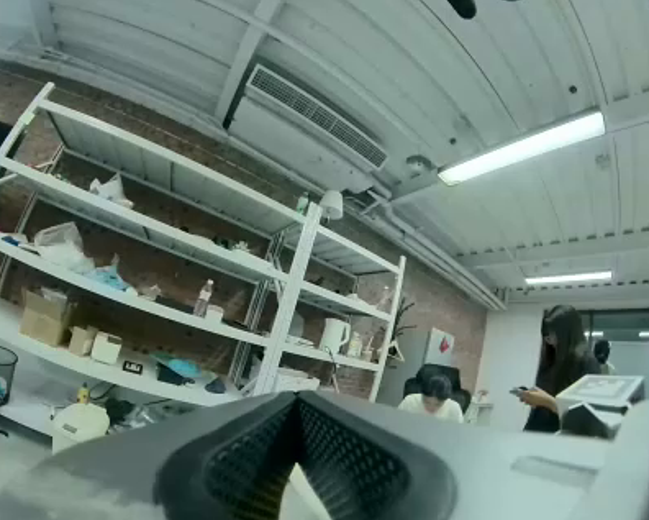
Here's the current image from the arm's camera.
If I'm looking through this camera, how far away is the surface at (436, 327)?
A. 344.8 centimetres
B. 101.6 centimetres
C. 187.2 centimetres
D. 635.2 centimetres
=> A. 344.8 centimetres
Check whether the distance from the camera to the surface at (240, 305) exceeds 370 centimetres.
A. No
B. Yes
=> A. No
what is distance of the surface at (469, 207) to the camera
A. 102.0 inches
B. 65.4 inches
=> A. 102.0 inches
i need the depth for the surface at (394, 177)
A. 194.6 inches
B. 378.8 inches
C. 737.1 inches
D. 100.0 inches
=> D. 100.0 inches
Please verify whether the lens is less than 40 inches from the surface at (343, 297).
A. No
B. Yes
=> A. No
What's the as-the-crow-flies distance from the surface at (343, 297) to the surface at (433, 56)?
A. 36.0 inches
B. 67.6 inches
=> B. 67.6 inches
